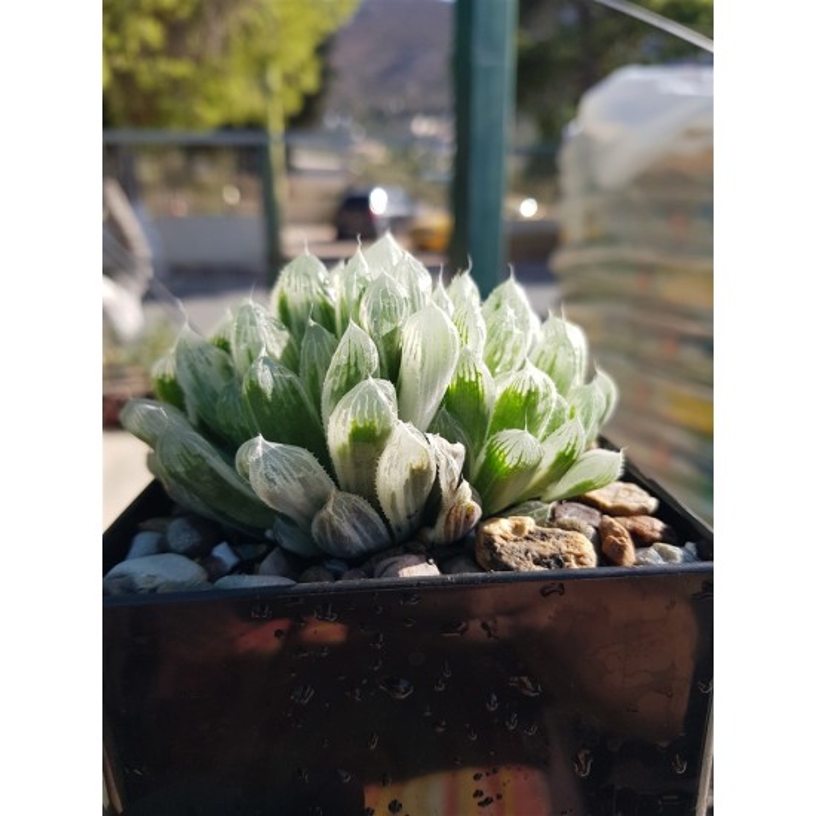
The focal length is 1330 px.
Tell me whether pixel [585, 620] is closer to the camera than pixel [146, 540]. Yes
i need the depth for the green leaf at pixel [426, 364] 21.2 centimeters
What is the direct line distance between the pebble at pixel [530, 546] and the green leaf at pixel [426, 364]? 3.3 centimeters
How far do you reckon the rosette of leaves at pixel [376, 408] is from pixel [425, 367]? 1.3 centimeters
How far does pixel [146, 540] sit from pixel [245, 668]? 4.5 centimeters
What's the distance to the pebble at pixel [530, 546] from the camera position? 21.0 centimeters
